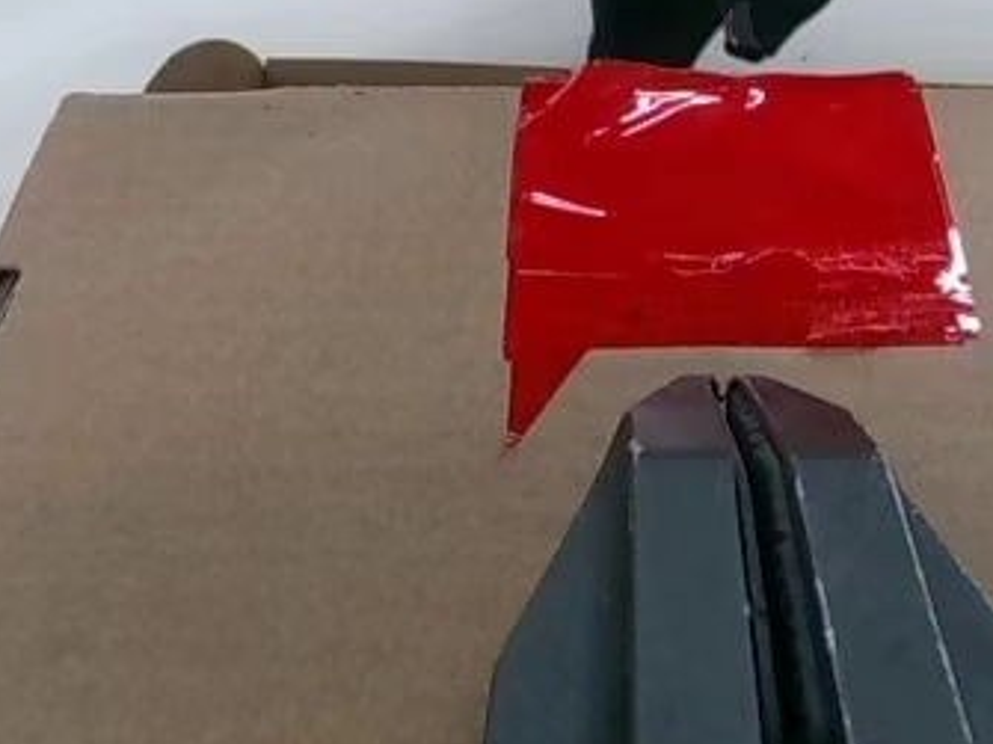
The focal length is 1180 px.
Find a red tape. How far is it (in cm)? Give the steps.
Position in the image: (689, 208)
Edges: (509, 263), (937, 166)
Size in the image = √((937 − 509)² + (263 − 166)²) = 439 px
Actual size ≈ 4.8 cm
Depth = focal length × actual size / size in the image = 1180 × 4.8 / 439 = 12.9 cm
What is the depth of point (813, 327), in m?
0.117
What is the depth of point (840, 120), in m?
0.131
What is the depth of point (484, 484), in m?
0.105
